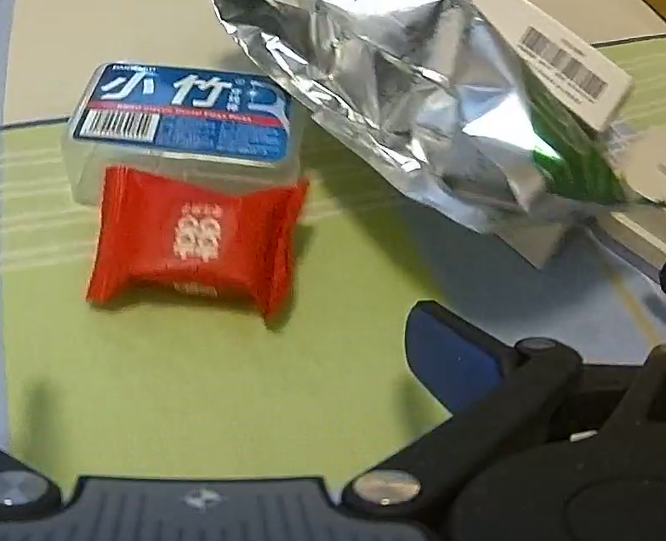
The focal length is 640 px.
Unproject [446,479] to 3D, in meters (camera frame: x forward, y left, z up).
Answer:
(0.071, -0.014, -0.024)

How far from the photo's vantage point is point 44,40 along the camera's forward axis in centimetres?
27.4

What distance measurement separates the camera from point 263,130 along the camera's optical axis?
21.5cm

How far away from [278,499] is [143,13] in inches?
11.49

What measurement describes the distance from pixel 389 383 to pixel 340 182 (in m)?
0.086

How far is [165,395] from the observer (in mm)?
184

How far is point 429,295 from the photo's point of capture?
8.63 inches

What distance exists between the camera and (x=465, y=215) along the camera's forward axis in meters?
0.178

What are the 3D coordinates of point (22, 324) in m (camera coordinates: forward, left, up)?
(0.188, 0.098, -0.020)

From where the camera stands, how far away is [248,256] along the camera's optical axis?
0.635ft

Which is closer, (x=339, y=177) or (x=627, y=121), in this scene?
(x=339, y=177)

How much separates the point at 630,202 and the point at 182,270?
0.493 ft

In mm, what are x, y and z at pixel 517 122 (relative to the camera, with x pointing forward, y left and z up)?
(175, -54, 40)

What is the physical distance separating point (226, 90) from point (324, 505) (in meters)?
0.189

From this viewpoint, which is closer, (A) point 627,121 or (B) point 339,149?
(B) point 339,149

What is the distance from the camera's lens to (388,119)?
20.1 cm

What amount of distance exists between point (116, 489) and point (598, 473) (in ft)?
0.177

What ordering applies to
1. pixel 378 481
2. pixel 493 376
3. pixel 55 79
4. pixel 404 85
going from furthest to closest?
pixel 55 79, pixel 404 85, pixel 493 376, pixel 378 481

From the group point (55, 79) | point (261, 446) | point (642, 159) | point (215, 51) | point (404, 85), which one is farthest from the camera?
point (215, 51)

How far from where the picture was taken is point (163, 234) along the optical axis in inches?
7.61

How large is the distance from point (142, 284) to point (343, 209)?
7.9 centimetres

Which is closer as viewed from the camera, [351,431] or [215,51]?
[351,431]

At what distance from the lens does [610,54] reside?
331 millimetres
